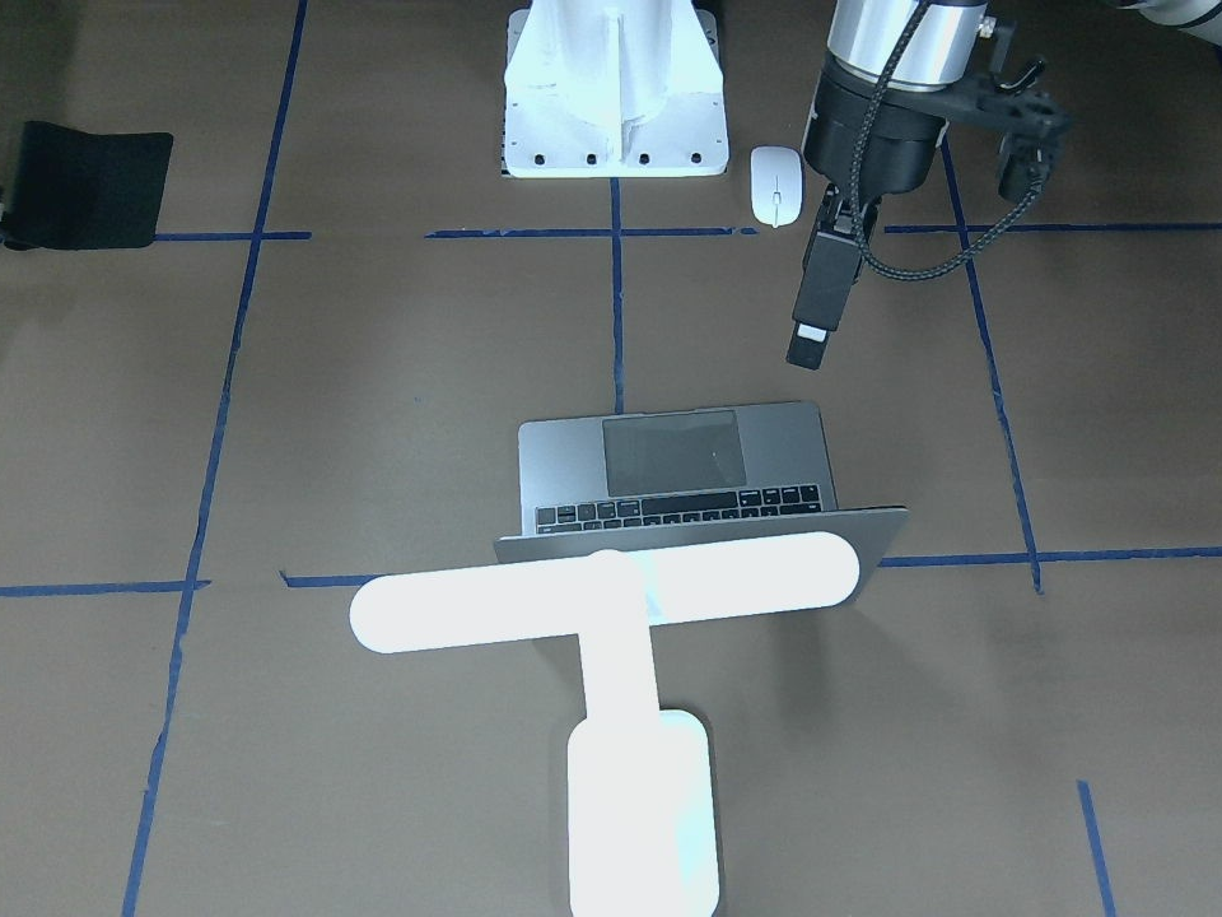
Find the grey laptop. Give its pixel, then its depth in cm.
(596, 484), 86.0 cm
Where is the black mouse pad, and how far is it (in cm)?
(73, 190), 97.9 cm
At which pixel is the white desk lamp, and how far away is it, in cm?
(644, 780), 43.5 cm
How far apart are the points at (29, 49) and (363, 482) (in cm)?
74.4
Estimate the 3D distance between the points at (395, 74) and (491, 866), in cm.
90.8
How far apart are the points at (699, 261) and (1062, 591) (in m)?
0.513
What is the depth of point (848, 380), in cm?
93.4
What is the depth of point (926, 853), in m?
0.749
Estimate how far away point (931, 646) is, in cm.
81.7
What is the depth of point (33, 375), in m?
0.892
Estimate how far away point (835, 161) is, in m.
0.485
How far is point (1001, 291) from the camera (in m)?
0.994
